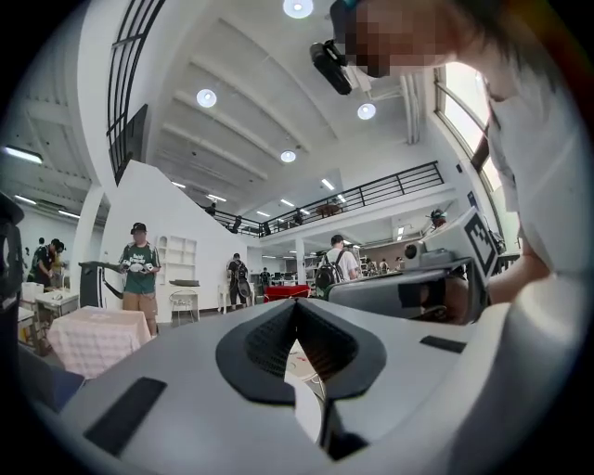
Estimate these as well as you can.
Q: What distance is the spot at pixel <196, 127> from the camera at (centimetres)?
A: 335 centimetres
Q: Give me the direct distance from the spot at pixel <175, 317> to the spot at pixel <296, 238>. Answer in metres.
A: 4.28 metres
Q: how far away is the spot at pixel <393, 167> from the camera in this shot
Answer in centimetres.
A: 369 centimetres
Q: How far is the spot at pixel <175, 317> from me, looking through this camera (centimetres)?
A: 204 centimetres
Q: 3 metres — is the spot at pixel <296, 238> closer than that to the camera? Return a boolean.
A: False
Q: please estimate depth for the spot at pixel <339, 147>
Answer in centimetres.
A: 473 centimetres
